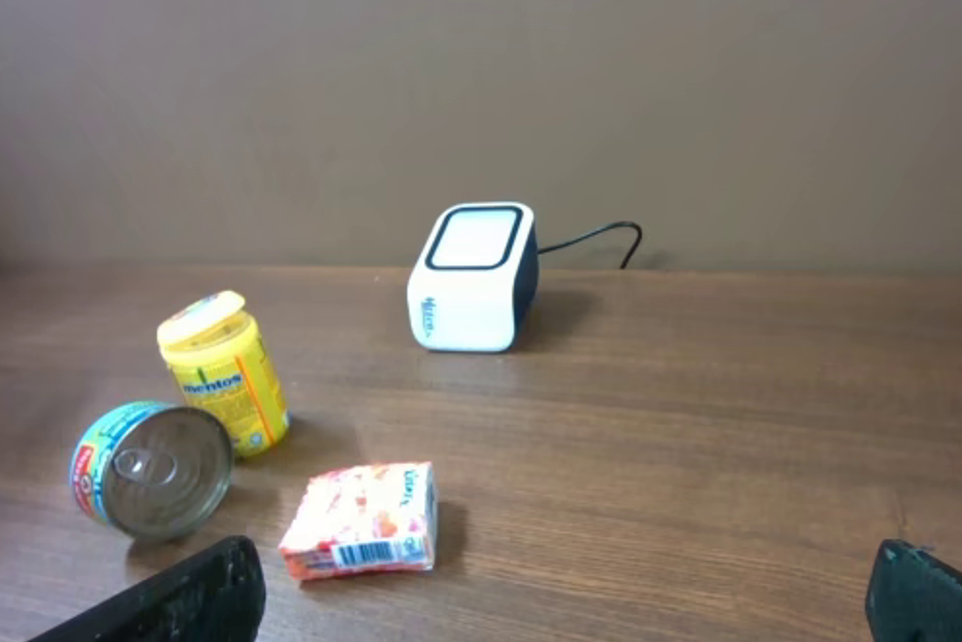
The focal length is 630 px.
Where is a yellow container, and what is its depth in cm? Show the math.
Position in the image: (212, 348)
Edges: (192, 304), (264, 448)
Apparent size = sqrt((264 - 192)**2 + (448 - 304)**2) = 161 px
Physical size ~ 10.3 cm
Distance = focal length * physical size / apparent size = 630 * 10.3 / 161 = 40.3 cm
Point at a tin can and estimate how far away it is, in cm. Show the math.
Position in the image: (152, 456)
Edges: (136, 539), (163, 404)
Apparent size = sqrt((163 - 136)**2 + (539 - 404)**2) = 138 px
Physical size ~ 7.3 cm
Distance = focal length * physical size / apparent size = 630 * 7.3 / 138 = 33.3 cm
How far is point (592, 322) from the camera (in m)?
0.54
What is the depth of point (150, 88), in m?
0.69
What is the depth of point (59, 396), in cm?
52.0
